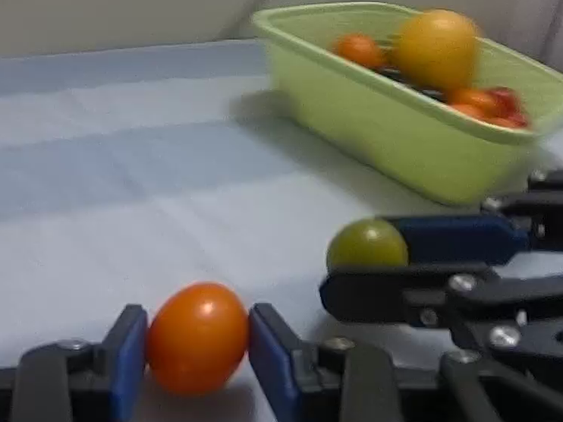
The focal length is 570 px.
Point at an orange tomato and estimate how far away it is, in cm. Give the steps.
Pixel: (199, 331)
Endpoints: (197, 283), (197, 395)
Apparent span = 395 − 283 = 112 px
Real span ≈ 3.0 cm
Depth = focal length × real span ÷ apparent span = 570 × 3.0 ÷ 112 = 15.3 cm
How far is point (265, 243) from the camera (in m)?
0.227
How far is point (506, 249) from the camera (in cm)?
16.7
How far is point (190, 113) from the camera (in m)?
0.316
